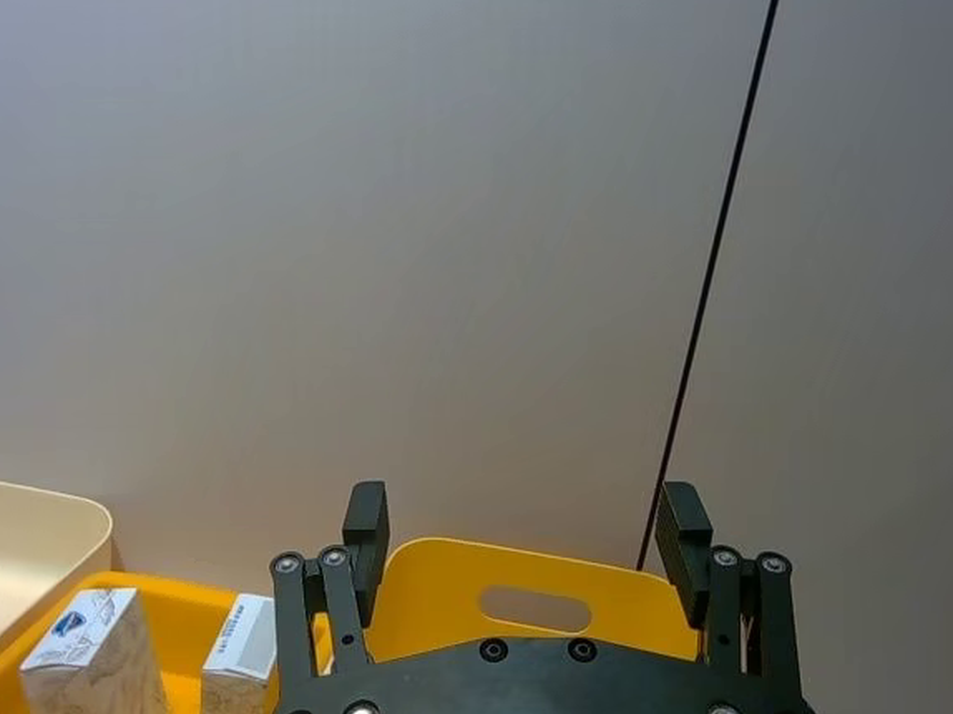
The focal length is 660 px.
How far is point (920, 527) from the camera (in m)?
0.435
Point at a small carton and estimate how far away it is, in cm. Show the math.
Location: (95, 696)
Edges: (28, 702), (157, 667)
Span in pixels = √((157 - 28)² + (702 - 667)²) = 134 px
Actual span ≈ 7.3 cm
Distance from the camera = focal length × actual span / span in pixels = 660 × 7.3 / 134 = 36.0 cm
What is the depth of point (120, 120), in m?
0.409
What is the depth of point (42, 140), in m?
0.419
